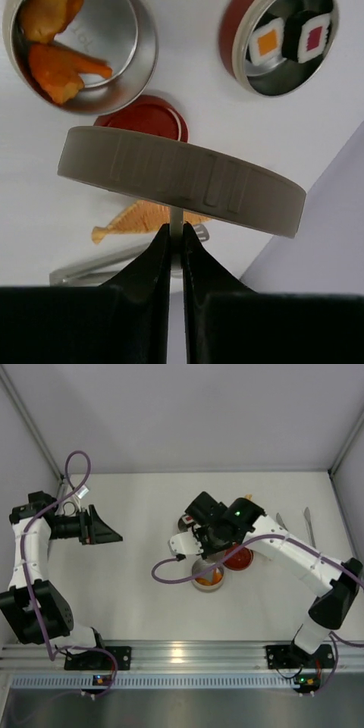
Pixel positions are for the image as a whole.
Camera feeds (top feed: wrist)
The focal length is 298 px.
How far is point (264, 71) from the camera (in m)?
0.34
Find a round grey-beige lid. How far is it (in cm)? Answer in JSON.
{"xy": [180, 183], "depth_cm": 9.1}
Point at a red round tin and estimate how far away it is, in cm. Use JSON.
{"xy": [229, 34], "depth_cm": 28.8}
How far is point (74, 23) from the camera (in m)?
0.25
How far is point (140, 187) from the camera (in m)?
0.09
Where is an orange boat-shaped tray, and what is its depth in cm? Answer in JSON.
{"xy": [140, 220], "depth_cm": 43.1}
